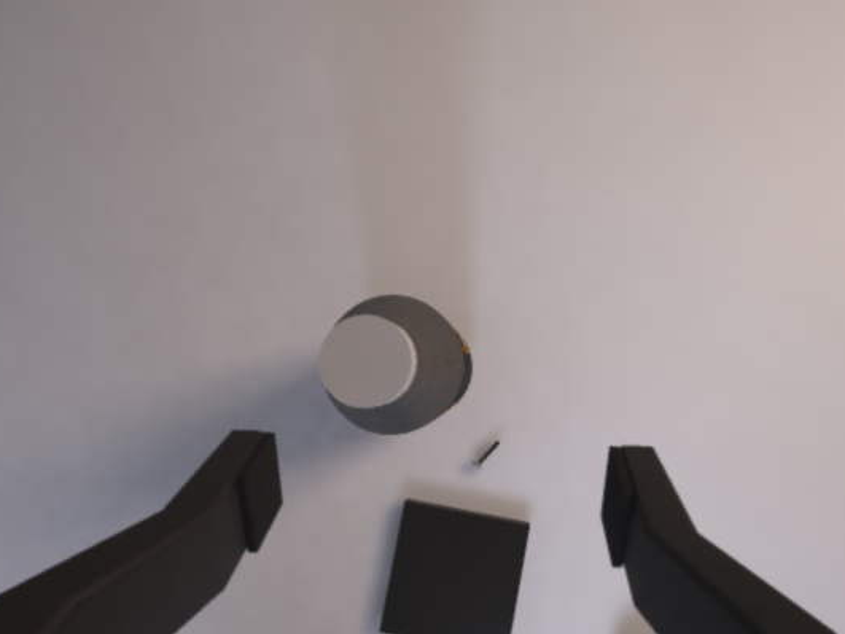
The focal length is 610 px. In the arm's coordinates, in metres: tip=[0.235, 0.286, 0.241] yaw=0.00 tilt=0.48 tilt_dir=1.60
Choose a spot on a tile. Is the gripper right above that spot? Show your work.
Tile: at (455, 577)
Where the gripper would land: (475, 414)
Gap right in the picture ≈ -0.006 m
Gap up in the picture ≈ -0.089 m
Picture right, in the arm's axes = (cos(yaw), sin(yaw)) = (cos(0.00), sin(0.00)) = (1.000, 0.000)
Picture up, in the arm's axes = (-sin(yaw), cos(yaw)) = (0.000, 1.000)
Move = gap right × picture right + gap up × picture up = -0.006 × (1.000, 0.000) + (-0.089) × (0.000, 1.000) = (-0.006, -0.089) m
Target = tip + move = (0.235, 0.286) + (-0.006, -0.089) = (0.229, 0.197) m
Distance to move = √((-0.006)² + (-0.089)²) = 0.089 m
Lined up (within 0.02 m)? 0.089 ≥ 0.02, so no
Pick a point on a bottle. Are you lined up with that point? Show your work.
Bottle: at (389, 363)
Where the gripper would land: (475, 414)
Gap right in the picture ≈ -0.023 m
Gap up in the picture ≈ 0.025 m
Picture right, in the arm's axes = (cos(yaw), sin(yaw)) = (cos(0.00), sin(0.00)) = (1.000, 0.000)
Picture up, in the arm's axes = (-sin(yaw), cos(yaw)) = (0.000, 1.000)
Move = gap right × picture right + gap up × picture up = -0.023 × (1.000, 0.000) + 0.025 × (0.000, 1.000) = (-0.023, 0.025) m
Target = tip + move = (0.235, 0.286) + (-0.023, 0.025) = (0.212, 0.311) m
Distance to move = √((-0.023)² + 0.025²) = 0.034 m
Lined up (within 0.02 m)? 0.034 ≥ 0.02, so no
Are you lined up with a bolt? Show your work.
Bolt: at (484, 457)
Where the gripper would land: (475, 414)
Gap right in the picture ≈ 0.007 m
Gap up in the picture ≈ -0.024 m
Picture right, in the arm's axes = (cos(yaw), sin(yaw)) = (cos(0.00), sin(0.00)) = (1.000, 0.000)
Picture up, in the arm's axes = (-sin(yaw), cos(yaw)) = (0.000, 1.000)
Move = gap right × picture right + gap up × picture up = 0.007 × (1.000, 0.000) + (-0.024) × (0.000, 1.000) = (0.007, -0.024) m
Target = tip + move = (0.235, 0.286) + (0.007, -0.024) = (0.242, 0.262) m
Distance to move = √(0.007² + (-0.024)²) = 0.025 m
Lined up (within 0.02 m)? 0.025 ≥ 0.02, so no
